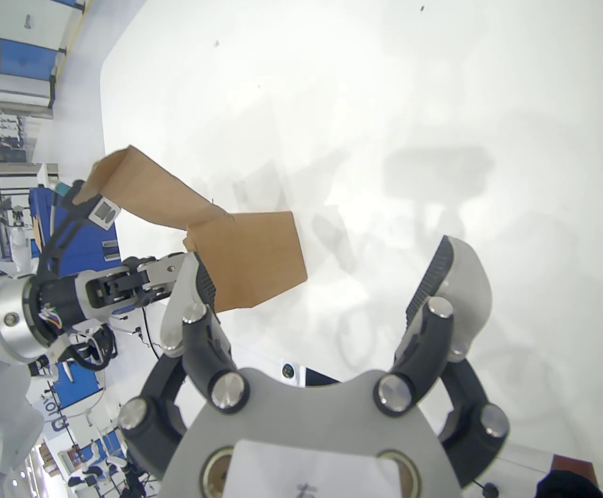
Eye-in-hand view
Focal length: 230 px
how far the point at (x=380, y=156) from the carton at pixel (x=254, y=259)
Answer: 13.9 cm
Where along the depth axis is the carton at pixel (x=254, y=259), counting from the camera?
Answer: 20.0 cm
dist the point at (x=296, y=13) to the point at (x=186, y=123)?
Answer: 22.7 cm
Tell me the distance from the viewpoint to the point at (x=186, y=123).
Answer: 34.2 cm
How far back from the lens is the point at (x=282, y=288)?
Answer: 22.3 cm
